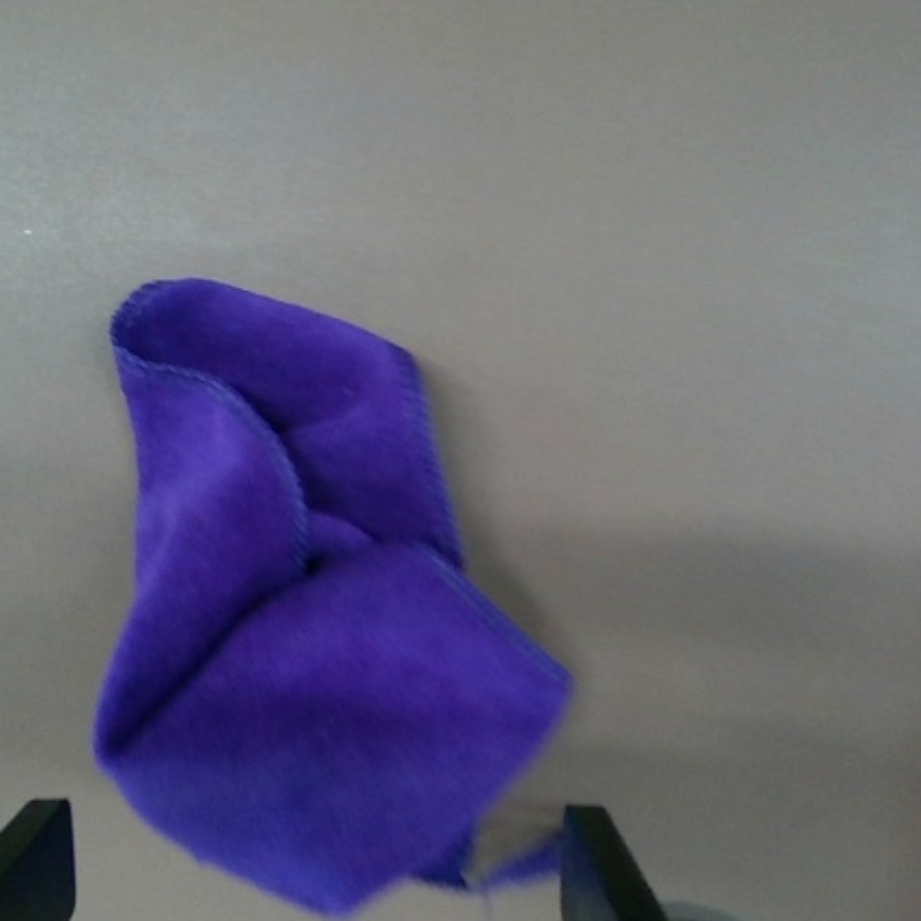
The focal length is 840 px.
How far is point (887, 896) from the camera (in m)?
0.27
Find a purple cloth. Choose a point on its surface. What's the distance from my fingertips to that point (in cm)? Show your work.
Where the fingertips would meet: at (327, 823), depth ≈ 16.4 cm
Purple cloth: at (321, 704), depth ≈ 21.9 cm
Ahead = object depth - fingertip depth = 21.9 - 16.4 = 5.5 cm
Right of the fingertips ≈ -0.5 cm
Down from the fingertips ≈ -1.1 cm
Total distance = √(ahead² + right² + down²) = √(5.5² + (-0.5)² + (-1.1)²) = 5.6 cm
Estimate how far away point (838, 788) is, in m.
0.27
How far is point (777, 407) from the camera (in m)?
0.25
